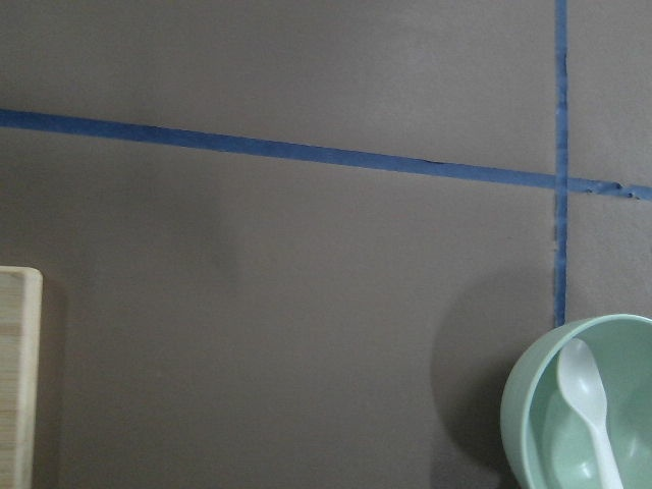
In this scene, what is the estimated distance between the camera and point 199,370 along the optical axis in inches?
10.73

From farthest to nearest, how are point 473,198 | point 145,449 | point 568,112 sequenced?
point 568,112 → point 473,198 → point 145,449

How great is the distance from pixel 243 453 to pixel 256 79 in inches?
8.78

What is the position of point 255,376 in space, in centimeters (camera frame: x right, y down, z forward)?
(-4.2, 7.6, 27.9)

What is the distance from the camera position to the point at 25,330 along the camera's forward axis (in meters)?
0.245

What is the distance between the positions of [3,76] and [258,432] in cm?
24.6

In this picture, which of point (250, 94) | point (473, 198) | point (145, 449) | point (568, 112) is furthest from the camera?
point (568, 112)

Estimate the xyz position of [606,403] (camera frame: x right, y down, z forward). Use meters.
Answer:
(0.190, 0.106, 0.320)

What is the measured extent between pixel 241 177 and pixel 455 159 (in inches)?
5.58

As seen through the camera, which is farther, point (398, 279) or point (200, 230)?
point (398, 279)

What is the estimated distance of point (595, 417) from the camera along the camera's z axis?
1.032 feet

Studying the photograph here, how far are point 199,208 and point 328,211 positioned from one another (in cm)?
7.8

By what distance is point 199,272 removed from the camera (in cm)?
27.6

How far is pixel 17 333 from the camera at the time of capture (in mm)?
245

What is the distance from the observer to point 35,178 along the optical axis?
0.260 m

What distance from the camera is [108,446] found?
25.9cm

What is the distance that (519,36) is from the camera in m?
0.334

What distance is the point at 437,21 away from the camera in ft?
1.051

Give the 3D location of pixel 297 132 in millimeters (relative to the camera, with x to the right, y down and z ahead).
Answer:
(-18, -71, 294)

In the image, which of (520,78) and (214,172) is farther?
(520,78)

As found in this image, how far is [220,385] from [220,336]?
2.8 cm

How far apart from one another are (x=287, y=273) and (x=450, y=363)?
0.396ft
